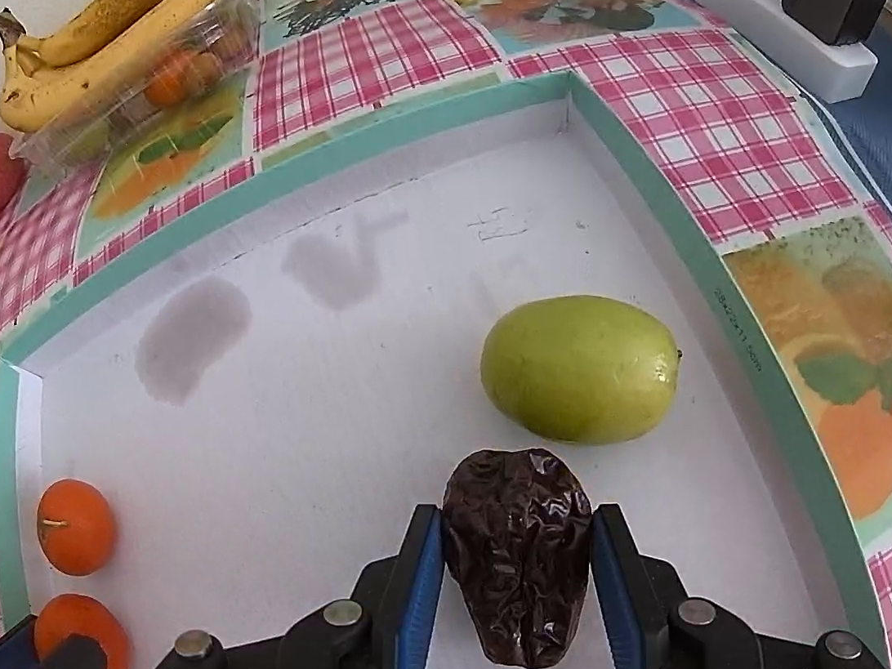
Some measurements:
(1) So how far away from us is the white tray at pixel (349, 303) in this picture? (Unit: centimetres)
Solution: Around 16.3 cm
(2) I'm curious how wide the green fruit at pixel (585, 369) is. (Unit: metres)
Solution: Around 0.049 m
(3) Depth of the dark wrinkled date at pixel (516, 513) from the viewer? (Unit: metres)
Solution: Around 0.106 m
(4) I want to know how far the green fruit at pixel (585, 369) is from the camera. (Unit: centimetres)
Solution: Around 11.3 cm
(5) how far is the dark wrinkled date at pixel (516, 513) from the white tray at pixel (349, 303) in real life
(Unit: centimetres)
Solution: Around 9.8 cm
